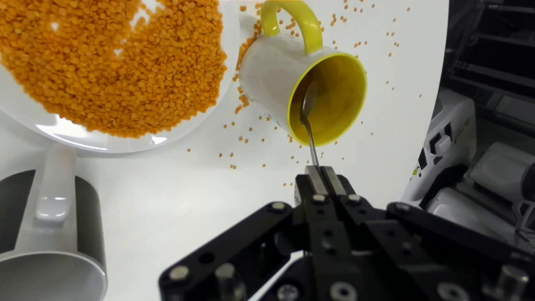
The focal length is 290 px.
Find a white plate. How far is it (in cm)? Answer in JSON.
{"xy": [25, 110], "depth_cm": 20.5}
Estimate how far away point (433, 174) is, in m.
1.665
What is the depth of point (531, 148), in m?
1.961
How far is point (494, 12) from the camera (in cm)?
143.4
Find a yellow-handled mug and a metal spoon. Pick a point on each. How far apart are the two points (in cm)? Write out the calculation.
Yellow-handled mug: at (285, 63), depth ≈ 22.8 cm
Metal spoon: at (311, 99), depth ≈ 27.8 cm
Difference in the image plane ≈ 3.5 cm
Depth difference = 27.8 - 22.8 = 5.0 cm
Distance = √(difference in the image plane² + depth difference²) = √(3.5² + 5.0²) = 6.1 cm
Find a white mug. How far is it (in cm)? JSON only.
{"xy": [52, 261], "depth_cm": 23.6}
